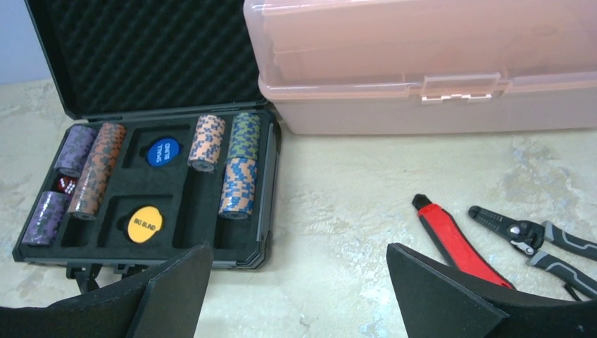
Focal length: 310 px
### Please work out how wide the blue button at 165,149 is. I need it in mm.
49

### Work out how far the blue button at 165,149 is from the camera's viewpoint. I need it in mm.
443

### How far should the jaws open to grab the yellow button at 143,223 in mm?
49

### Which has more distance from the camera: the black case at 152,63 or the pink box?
black case

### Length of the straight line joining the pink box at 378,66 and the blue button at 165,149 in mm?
317

